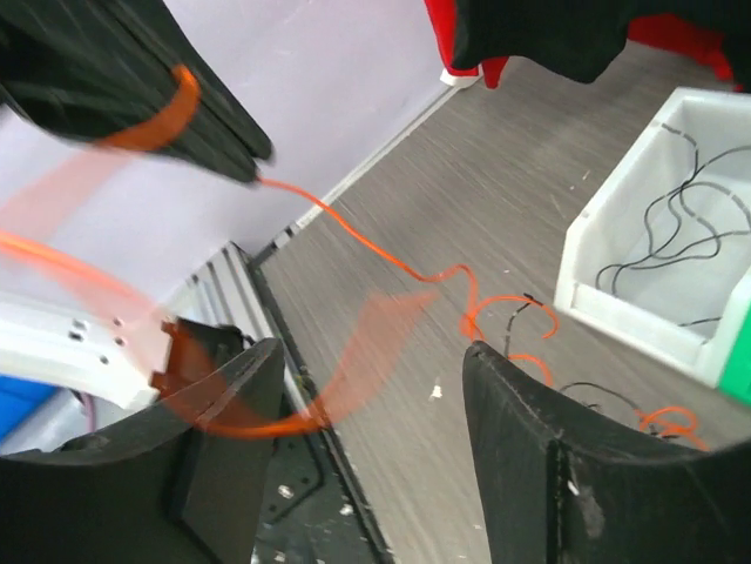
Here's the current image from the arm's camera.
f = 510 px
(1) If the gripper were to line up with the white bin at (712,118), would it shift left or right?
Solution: Right for the white bin at (712,118).
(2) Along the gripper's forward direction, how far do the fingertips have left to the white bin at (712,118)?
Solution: About 24 centimetres.
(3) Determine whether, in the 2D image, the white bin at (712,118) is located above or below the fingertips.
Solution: In the 2D image, the white bin at (712,118) is above the fingertips.
